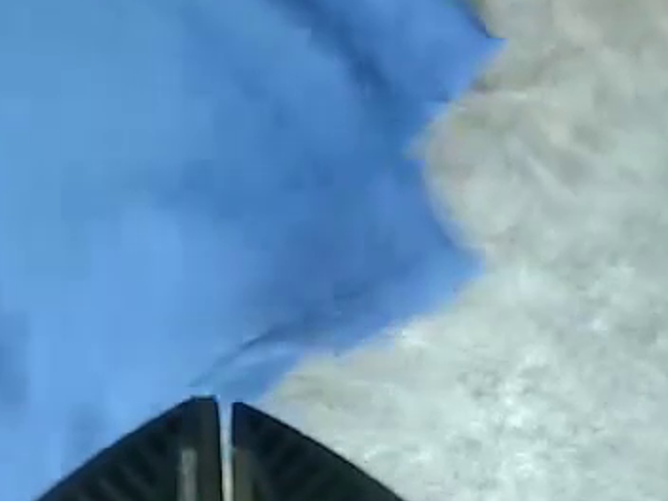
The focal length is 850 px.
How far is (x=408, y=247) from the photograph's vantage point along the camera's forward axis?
0.562ft

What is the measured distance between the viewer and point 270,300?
17.4 centimetres

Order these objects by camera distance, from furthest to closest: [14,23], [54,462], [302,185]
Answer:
1. [54,462]
2. [302,185]
3. [14,23]

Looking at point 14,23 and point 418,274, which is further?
point 418,274

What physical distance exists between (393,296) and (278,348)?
2.7cm

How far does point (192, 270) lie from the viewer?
16.9 centimetres

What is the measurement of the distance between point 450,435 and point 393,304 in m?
0.039

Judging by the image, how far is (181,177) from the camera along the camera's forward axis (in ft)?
0.521

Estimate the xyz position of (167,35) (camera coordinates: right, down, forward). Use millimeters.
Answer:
(-28, -37, 146)

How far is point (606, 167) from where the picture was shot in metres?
0.166

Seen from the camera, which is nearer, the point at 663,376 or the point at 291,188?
the point at 291,188

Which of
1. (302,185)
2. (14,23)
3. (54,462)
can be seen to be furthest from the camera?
(54,462)

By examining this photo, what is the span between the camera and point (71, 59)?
5.75 inches

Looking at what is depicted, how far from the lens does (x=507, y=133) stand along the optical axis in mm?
161

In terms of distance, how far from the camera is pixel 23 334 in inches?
6.76

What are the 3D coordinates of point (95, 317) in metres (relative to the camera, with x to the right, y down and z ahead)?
(-0.049, 0.014, 0.171)

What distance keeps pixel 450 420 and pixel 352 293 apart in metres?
0.042

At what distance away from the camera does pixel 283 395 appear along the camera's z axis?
18.6 cm

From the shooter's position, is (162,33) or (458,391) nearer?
(162,33)

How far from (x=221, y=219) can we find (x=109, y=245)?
0.023 meters

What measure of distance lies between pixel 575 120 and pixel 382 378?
0.066 m

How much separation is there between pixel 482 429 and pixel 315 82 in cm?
9.1

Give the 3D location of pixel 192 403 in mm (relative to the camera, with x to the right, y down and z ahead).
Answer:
(-22, 24, 132)
